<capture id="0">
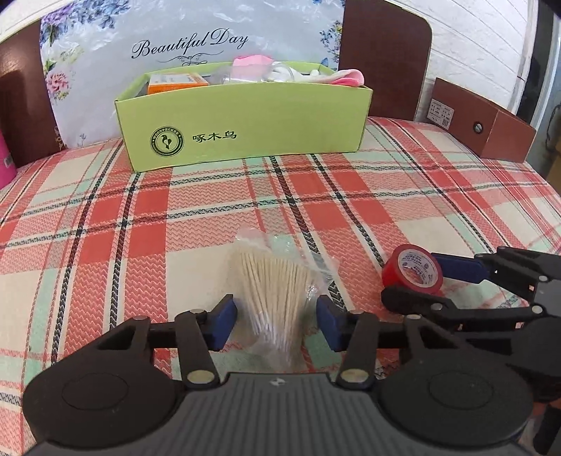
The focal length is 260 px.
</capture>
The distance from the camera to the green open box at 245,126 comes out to 10.1 inches.
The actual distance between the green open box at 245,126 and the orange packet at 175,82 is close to 3.6 inches.
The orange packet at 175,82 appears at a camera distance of 8.8 inches.
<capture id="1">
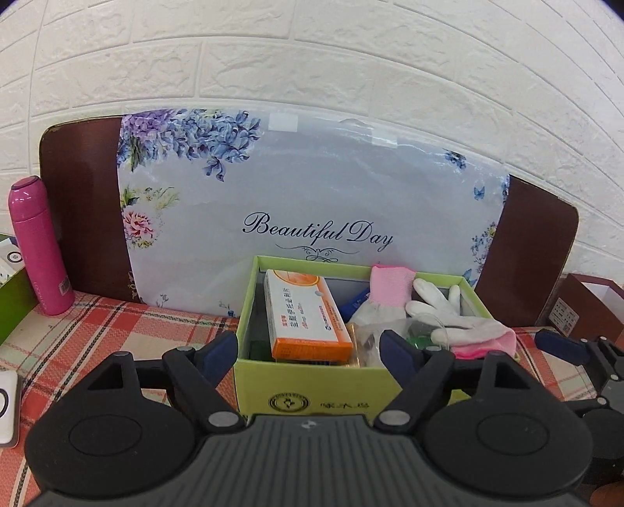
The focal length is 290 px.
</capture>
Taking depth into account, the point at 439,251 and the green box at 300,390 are 9.7 inches apart.
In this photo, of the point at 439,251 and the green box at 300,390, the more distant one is the point at 439,251.
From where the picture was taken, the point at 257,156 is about 11.1 inches away.
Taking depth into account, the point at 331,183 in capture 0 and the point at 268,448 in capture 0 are 9.9 inches apart.
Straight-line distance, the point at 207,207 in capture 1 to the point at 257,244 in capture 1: 2.8 inches.
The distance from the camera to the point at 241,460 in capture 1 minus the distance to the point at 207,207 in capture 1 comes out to -10.2 inches.
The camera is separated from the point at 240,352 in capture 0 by 5.4 inches.
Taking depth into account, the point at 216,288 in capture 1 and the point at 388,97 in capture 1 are 12.3 inches apart.
